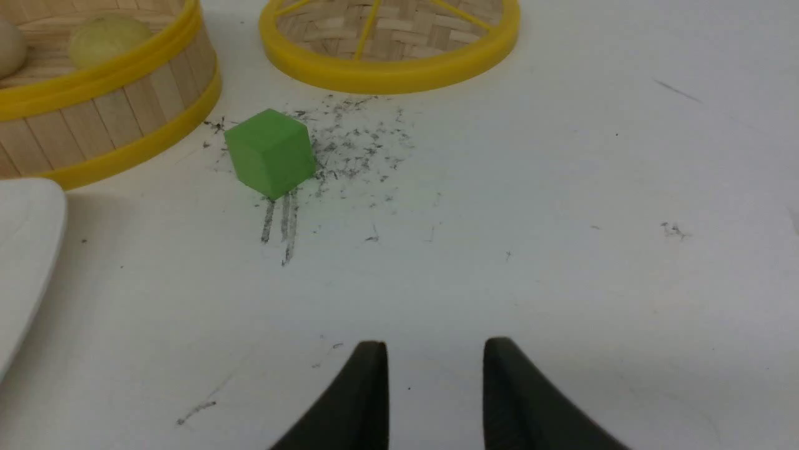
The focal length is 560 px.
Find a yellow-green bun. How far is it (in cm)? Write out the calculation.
Pixel: (107, 39)
Opposite edges: (68, 55), (141, 21)
Apparent size = sqrt((141 - 68)**2 + (55 - 21)**2) = 81 px
True size ~ 5.1 cm
Depth = focal length * true size / apparent size = 560 * 5.1 / 81 = 35.3 cm
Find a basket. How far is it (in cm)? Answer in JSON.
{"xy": [93, 125], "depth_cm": 33.1}
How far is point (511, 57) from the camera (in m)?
0.454
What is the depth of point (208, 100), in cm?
40.0
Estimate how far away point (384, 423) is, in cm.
10.5
